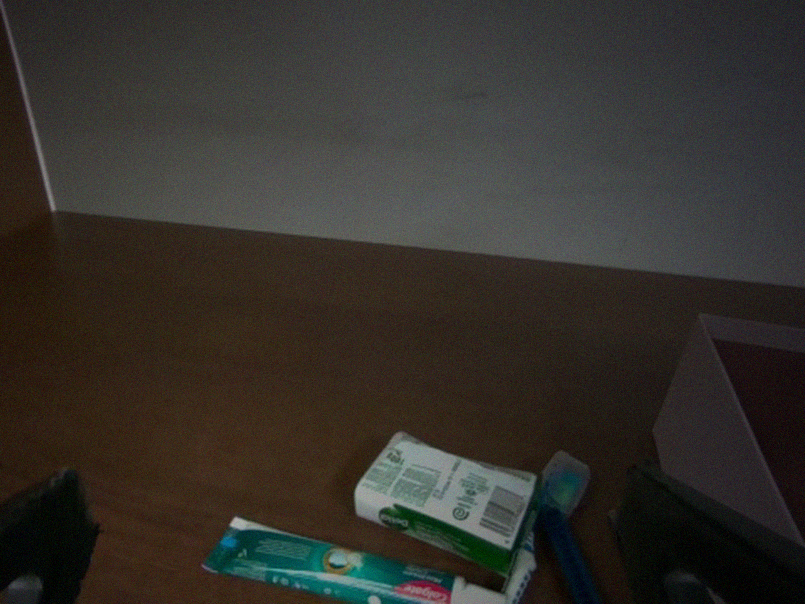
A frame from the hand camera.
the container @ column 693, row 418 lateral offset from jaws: right: 0.19 m
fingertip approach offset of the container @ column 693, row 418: 0.17 m
